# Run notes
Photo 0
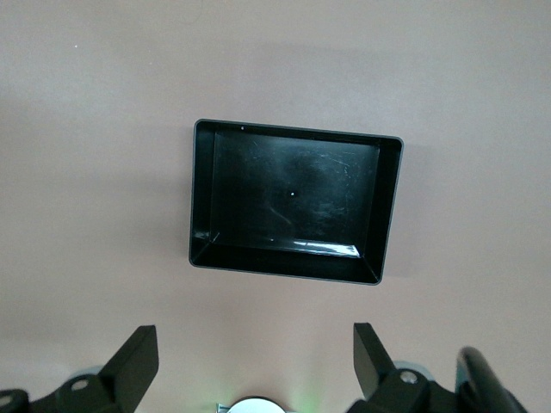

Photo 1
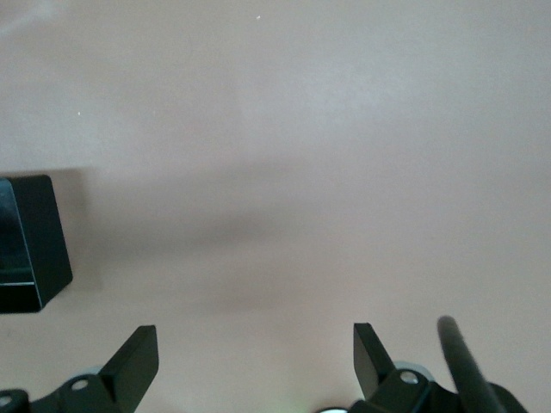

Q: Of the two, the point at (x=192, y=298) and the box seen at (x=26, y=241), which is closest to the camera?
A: the box seen at (x=26, y=241)
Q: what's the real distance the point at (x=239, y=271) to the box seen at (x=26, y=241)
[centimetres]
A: 36.6 cm
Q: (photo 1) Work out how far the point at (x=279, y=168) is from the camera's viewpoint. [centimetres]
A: 60.6 cm
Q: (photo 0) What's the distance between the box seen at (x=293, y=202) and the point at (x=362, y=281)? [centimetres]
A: 19.3 cm
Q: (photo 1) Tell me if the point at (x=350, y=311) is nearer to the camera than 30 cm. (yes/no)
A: no
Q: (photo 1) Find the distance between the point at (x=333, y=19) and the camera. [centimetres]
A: 54.2 cm
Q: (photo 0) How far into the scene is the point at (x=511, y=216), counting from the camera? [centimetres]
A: 61.5 cm
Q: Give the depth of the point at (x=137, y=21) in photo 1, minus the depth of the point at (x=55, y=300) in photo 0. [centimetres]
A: -14.2 cm
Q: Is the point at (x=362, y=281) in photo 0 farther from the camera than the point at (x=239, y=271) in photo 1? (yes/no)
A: no
